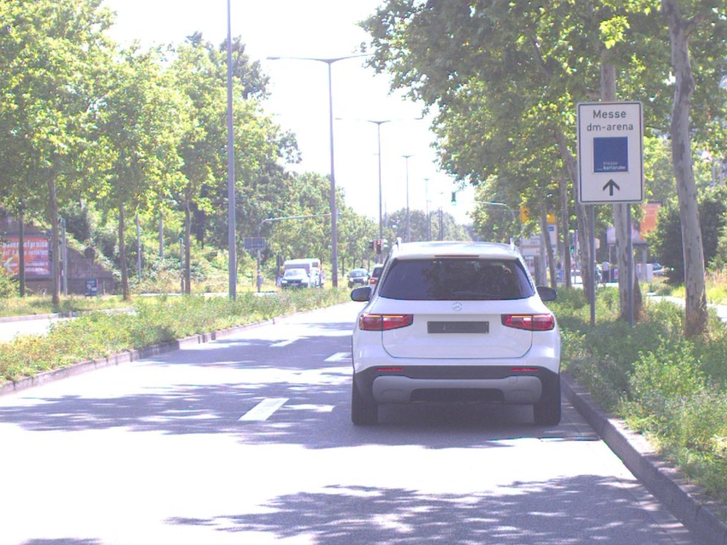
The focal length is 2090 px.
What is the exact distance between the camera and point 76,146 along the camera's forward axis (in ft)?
231

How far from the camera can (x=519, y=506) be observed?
1240 centimetres

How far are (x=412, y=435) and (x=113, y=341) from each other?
12723mm

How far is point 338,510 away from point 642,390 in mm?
6377

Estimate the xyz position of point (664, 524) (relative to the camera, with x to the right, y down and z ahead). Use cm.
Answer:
(167, 138, 1155)

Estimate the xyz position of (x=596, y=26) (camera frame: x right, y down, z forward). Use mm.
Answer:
(4412, -4645, 39718)

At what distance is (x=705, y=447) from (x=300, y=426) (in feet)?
16.5

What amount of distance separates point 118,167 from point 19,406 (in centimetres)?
5815

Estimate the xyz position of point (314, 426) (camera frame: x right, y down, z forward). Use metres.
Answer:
(-0.43, 1.33, 18.17)

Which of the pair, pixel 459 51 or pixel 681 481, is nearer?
pixel 681 481

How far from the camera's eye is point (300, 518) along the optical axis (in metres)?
11.9

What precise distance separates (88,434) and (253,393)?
5.41 m

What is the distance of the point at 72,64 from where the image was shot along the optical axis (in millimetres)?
59184

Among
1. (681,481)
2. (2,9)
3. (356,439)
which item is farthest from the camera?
(2,9)

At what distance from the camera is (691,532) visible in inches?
448

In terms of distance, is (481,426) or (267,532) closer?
(267,532)

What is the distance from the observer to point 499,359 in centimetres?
1729

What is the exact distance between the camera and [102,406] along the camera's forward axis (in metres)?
20.4

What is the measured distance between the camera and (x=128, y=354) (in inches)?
1151

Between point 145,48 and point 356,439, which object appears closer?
point 356,439

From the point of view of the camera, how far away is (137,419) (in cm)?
1868

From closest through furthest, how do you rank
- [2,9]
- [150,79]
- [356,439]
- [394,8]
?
1. [356,439]
2. [394,8]
3. [2,9]
4. [150,79]

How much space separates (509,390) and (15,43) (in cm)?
4136
